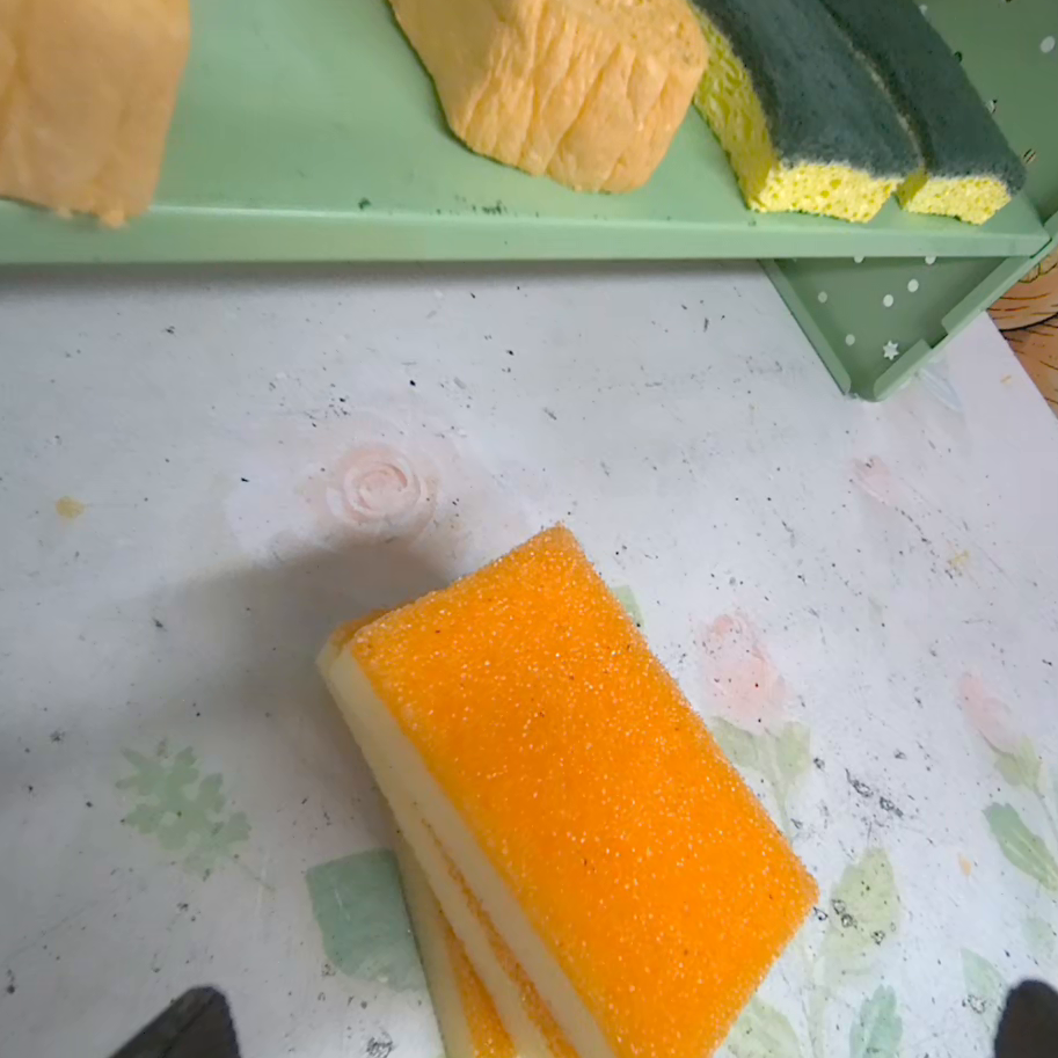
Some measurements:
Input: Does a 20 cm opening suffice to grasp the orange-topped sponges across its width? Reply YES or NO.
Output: YES
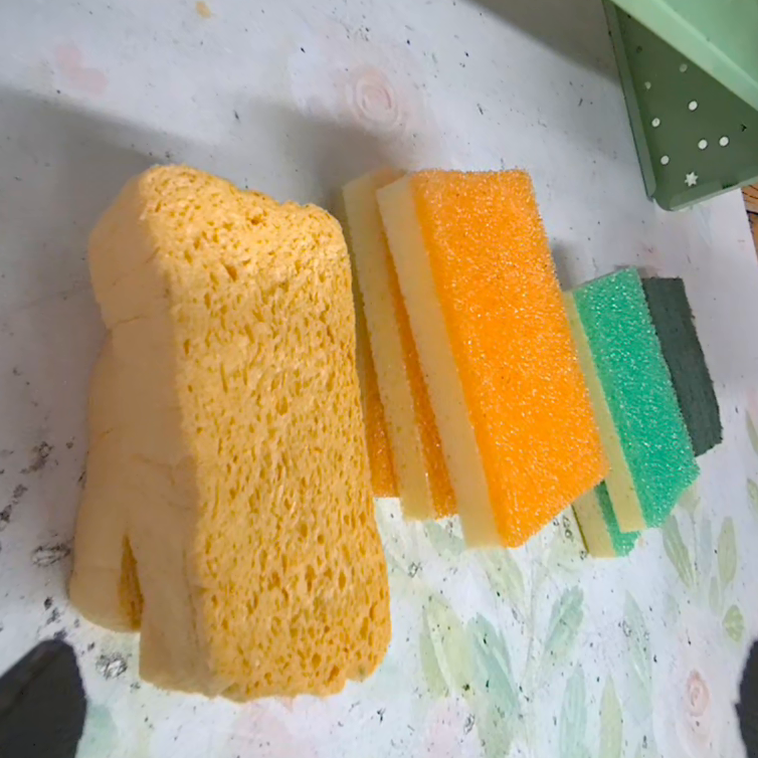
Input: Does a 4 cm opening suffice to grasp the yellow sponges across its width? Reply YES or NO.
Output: NO
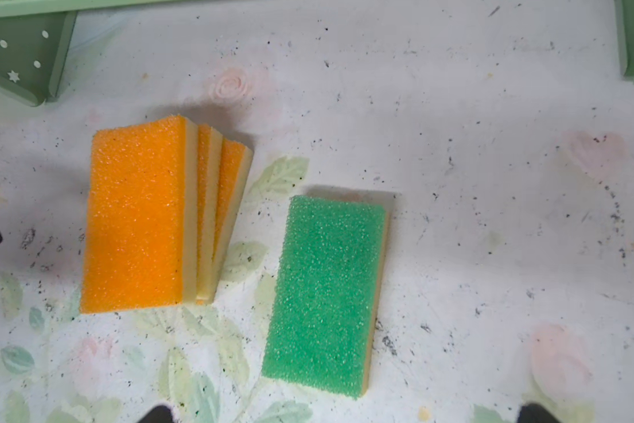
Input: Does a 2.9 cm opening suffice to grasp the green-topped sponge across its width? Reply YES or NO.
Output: NO
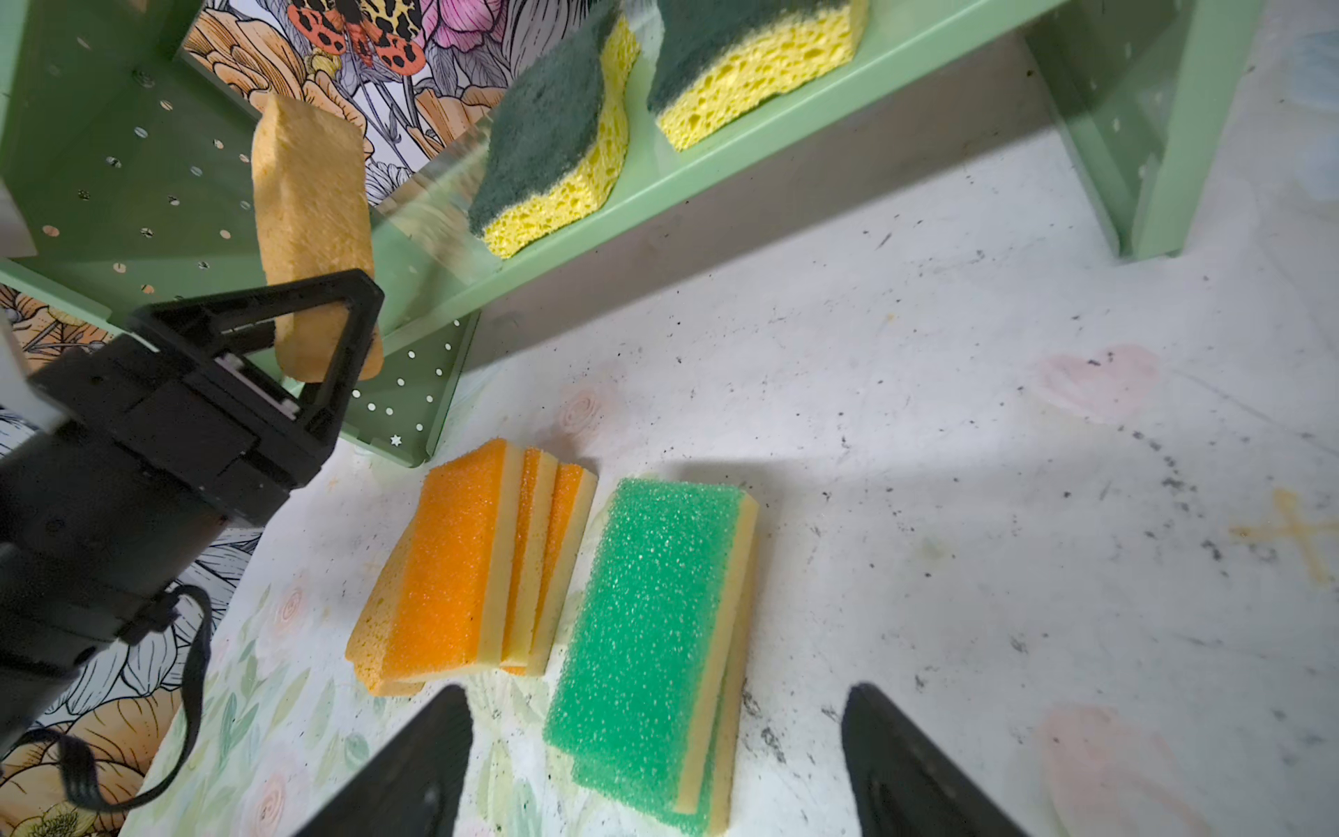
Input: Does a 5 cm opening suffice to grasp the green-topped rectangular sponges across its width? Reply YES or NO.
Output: NO
